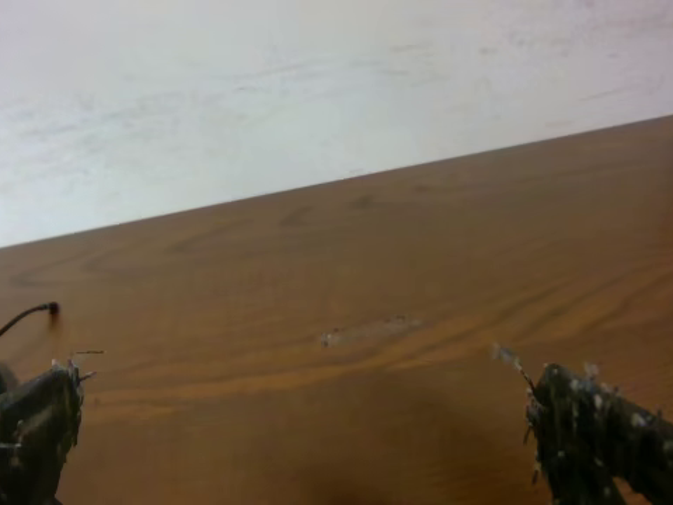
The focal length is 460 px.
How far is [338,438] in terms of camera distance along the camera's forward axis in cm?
28.4

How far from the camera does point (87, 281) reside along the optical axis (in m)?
0.487

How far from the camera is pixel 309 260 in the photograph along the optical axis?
0.465 meters

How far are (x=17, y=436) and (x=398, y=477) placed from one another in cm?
22.8

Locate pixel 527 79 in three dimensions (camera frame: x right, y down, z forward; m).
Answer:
(0.242, -0.221, 0.600)

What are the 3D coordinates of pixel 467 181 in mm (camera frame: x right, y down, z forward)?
(158, -86, 571)

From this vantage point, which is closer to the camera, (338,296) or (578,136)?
(338,296)

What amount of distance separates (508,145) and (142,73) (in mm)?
484

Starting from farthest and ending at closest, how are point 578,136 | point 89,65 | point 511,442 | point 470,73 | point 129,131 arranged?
point 578,136 → point 470,73 → point 129,131 → point 89,65 → point 511,442

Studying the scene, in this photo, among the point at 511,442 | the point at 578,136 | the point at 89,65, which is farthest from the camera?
the point at 578,136

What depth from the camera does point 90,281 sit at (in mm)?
486

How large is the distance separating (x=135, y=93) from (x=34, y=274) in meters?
0.251

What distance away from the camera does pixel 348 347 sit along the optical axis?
13.80 inches

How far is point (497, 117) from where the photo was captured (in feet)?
2.030

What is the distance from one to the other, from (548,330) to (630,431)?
29.1 cm

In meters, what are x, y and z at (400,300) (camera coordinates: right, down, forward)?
(0.053, 0.041, 0.391)

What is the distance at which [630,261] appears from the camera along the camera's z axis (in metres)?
0.398

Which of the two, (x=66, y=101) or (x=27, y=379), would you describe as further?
(x=66, y=101)

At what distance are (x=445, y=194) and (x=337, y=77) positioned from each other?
19.3 centimetres

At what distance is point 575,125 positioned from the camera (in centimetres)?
64.3

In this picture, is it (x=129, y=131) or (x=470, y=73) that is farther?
(x=470, y=73)

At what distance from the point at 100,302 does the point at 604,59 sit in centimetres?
67.0

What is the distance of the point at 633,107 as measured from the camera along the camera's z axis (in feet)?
2.111
